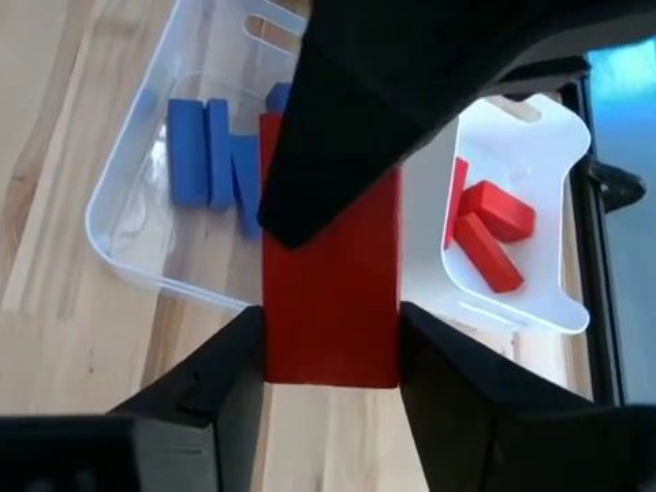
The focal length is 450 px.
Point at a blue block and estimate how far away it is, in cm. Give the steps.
Position in the image: (187, 142)
Edge pixels: (168, 153), (205, 151)
Size in the image = sqrt((205 - 168)**2 + (153 - 151)**2) = 37 px
True size ~ 2.5 cm
Depth = focal length * true size / size in the image = 450 * 2.5 / 37 = 30.4 cm
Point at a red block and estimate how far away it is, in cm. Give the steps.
Position in the image: (506, 213)
Edge pixels: (463, 192), (531, 233)
Size in the image = sqrt((531 - 463)**2 + (233 - 192)**2) = 79 px
True size ~ 7.0 cm
Depth = focal length * true size / size in the image = 450 * 7.0 / 79 = 39.9 cm
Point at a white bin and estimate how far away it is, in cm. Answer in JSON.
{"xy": [172, 248], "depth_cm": 30.6}
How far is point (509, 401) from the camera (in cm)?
6.1
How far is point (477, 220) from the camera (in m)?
0.384
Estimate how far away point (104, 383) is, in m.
0.270
